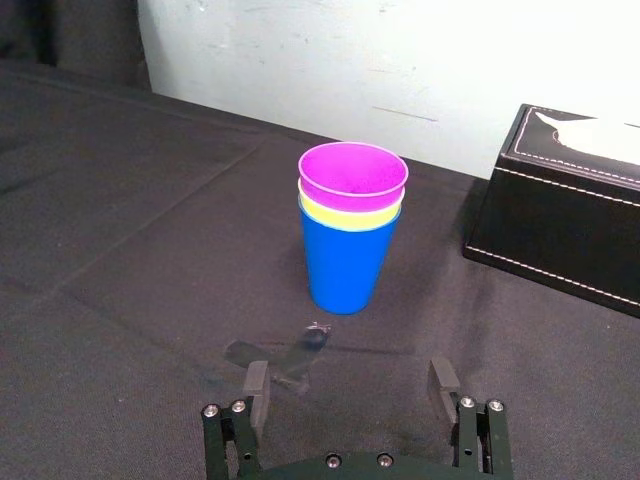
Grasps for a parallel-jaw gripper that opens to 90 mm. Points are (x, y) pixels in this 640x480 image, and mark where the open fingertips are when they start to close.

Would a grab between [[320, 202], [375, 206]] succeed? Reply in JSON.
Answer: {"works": false, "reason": "too_narrow"}

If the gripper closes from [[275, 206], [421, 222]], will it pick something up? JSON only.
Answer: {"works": true}

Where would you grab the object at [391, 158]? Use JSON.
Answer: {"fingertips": [[281, 200], [416, 214]]}

